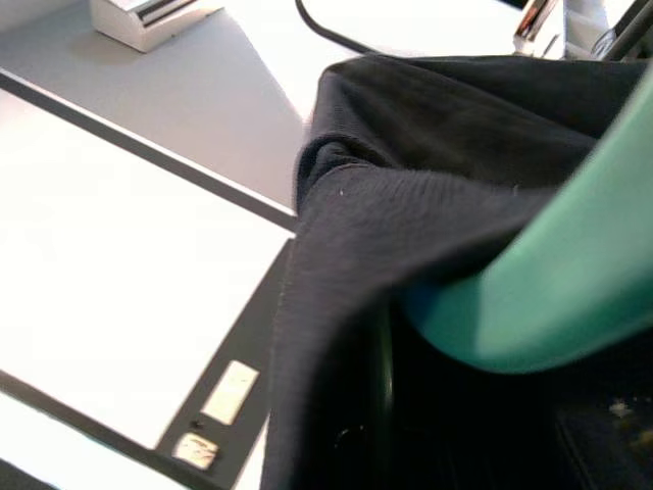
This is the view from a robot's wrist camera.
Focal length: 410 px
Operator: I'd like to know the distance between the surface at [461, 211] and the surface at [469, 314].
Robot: 23 mm
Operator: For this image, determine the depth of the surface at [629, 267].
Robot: 65 mm
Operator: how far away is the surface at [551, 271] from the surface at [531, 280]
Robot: 4 mm
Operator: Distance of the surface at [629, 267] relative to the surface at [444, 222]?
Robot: 36 mm
